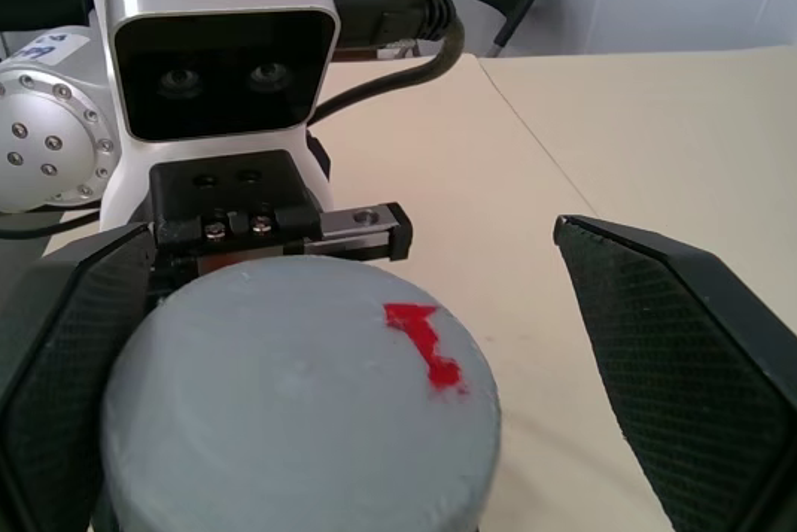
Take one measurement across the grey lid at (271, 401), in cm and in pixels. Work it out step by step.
True size ≈ 4.8 cm
Edges: (105, 401), (496, 401)
Size in the image = 496 − 105 = 391 px
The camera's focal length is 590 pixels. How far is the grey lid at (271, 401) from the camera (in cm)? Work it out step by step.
Depth = focal length × true size ÷ size in the image = 590 × 4.8 ÷ 391 = 7.2 cm
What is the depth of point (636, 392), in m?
0.08
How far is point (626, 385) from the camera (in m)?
0.08
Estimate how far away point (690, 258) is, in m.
0.07
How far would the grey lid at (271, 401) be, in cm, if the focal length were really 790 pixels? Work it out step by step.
Depth = focal length × true size ÷ size in the image = 790 × 4.8 ÷ 391 = 9.7 cm
